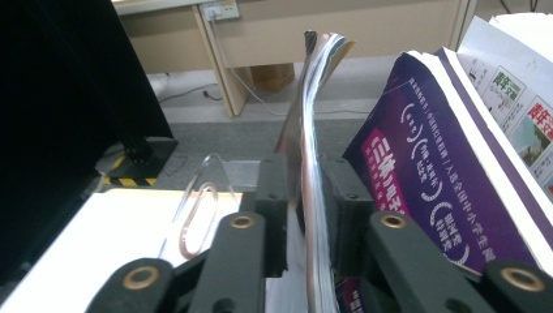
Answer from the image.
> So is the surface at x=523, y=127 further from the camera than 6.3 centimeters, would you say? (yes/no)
Yes
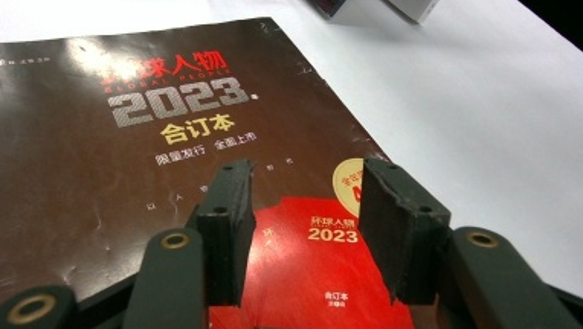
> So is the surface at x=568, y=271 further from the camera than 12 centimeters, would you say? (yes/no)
Yes
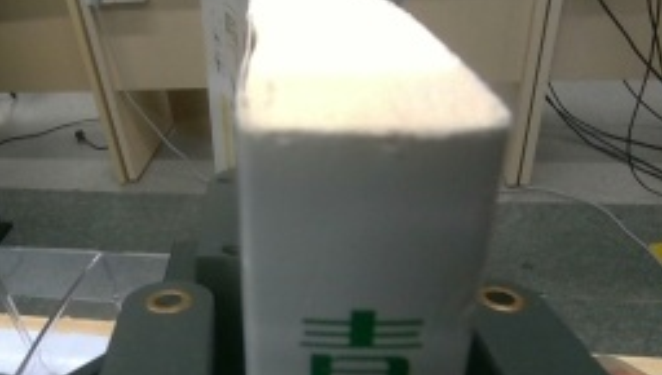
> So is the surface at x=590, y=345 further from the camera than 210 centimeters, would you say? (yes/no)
No
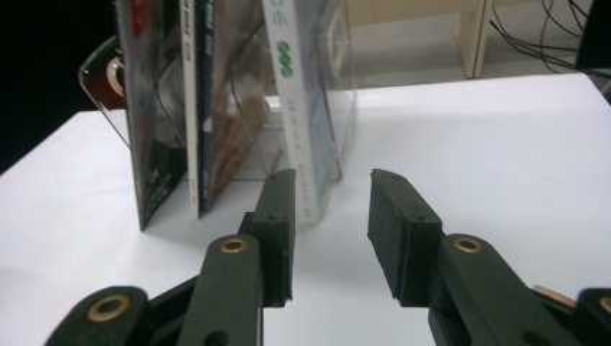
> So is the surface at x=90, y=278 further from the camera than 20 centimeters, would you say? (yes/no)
Yes
